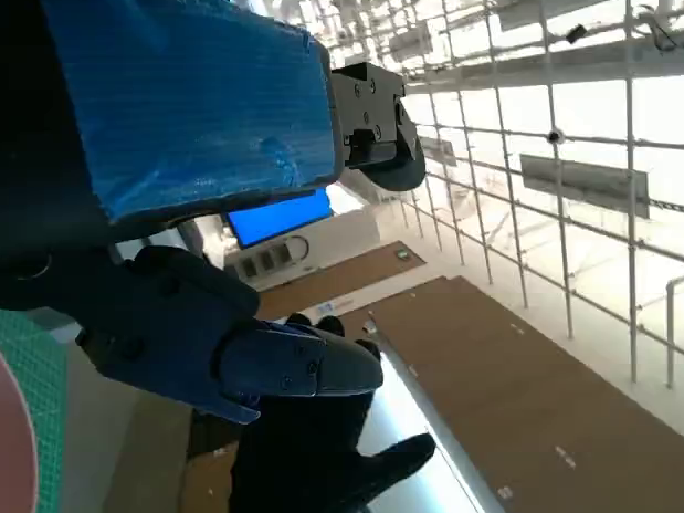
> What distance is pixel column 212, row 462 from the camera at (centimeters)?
About 237.1 centimeters from the camera.
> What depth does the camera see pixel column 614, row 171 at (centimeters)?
The depth is 250.1 centimeters.
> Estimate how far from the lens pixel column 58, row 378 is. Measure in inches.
Close to 20.4 inches.
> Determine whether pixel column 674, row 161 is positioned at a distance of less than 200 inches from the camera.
Yes
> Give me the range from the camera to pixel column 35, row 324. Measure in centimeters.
About 51.6 centimeters from the camera.
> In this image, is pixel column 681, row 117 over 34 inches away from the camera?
Yes
